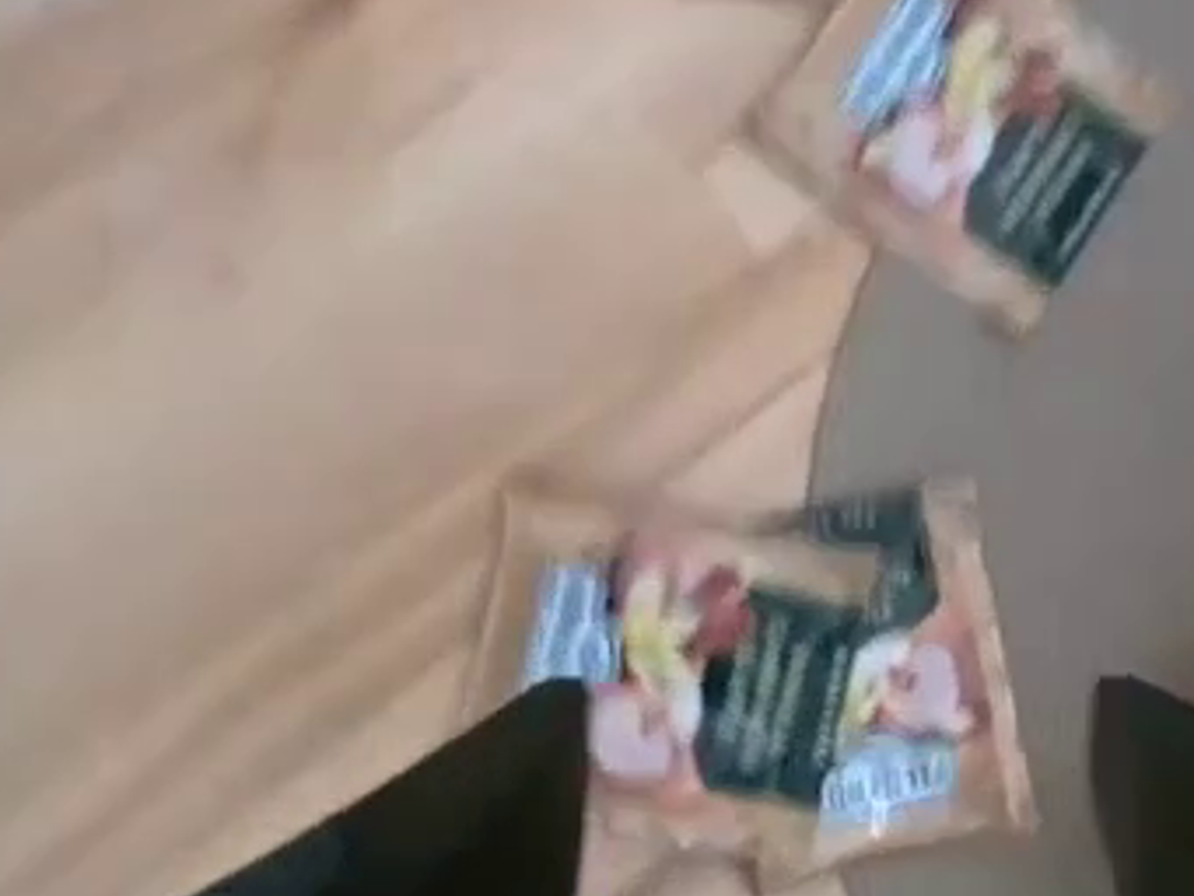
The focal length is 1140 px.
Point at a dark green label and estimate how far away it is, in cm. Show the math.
Pixel: (1066, 148)
Edge pixels: (1002, 249), (1094, 105)
Apparent size = sqrt((1094 - 1002)^2 + (249 - 105)^2) = 171 px
Actual size ≈ 4.0 cm
Depth = focal length * actual size / apparent size = 1140 * 4.0 / 171 = 26.7 cm
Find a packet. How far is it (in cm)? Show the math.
Pixel: (964, 120)
Edge pixels: (829, 20), (1106, 211)
Apparent size = sqrt((1106 - 829)^2 + (211 - 20)^2) = 336 px
Actual size ≈ 7.4 cm
Depth = focal length * actual size / apparent size = 1140 * 7.4 / 336 = 25.1 cm
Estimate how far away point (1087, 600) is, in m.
0.258
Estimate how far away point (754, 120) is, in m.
0.239
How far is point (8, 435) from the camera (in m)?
0.202
